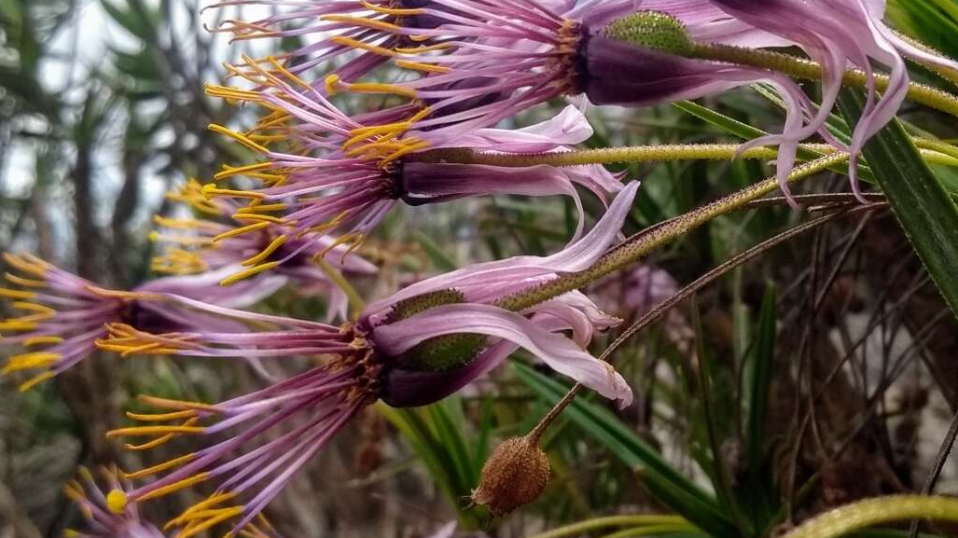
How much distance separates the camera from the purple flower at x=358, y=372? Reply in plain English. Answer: Its depth is about 22.3 centimeters.
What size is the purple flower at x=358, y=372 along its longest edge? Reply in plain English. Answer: Looks like 8.2 centimeters.
